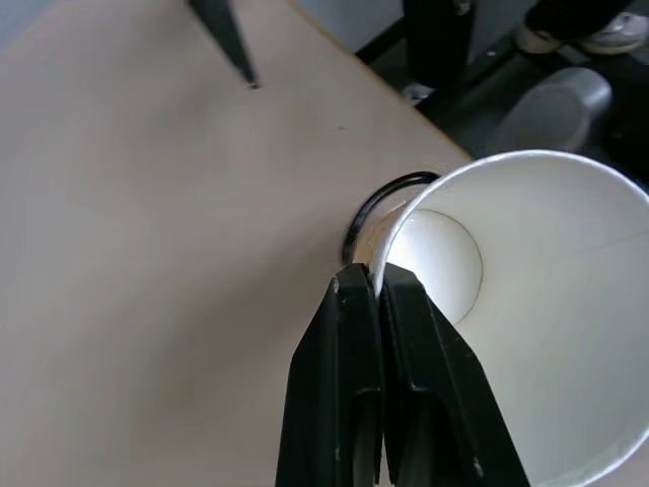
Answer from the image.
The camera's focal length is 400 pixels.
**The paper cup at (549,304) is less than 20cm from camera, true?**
yes

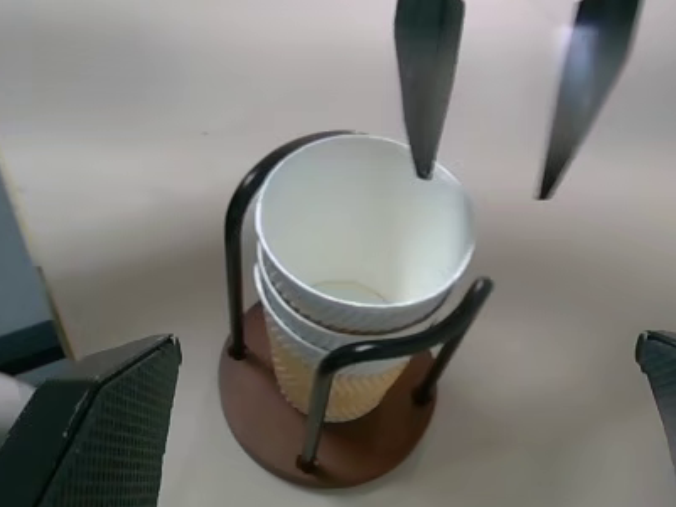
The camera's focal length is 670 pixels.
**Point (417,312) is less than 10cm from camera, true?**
no

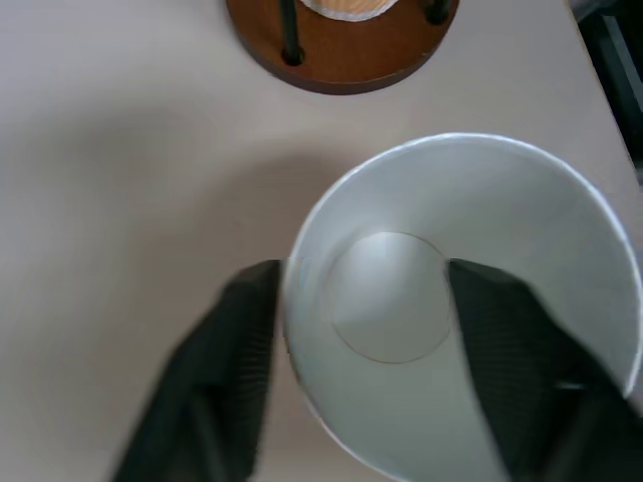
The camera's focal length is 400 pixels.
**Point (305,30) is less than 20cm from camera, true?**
yes

